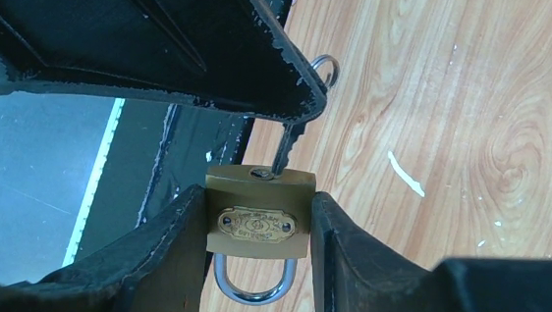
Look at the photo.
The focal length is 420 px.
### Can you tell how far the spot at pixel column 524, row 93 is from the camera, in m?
0.233 meters.

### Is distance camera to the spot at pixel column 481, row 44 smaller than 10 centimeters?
No.

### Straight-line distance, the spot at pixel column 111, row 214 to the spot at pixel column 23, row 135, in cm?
14.3 centimeters.

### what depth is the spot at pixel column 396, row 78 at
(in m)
0.265 meters.

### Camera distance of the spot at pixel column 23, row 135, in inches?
15.9 inches.

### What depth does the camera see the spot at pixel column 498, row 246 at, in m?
0.228 meters.

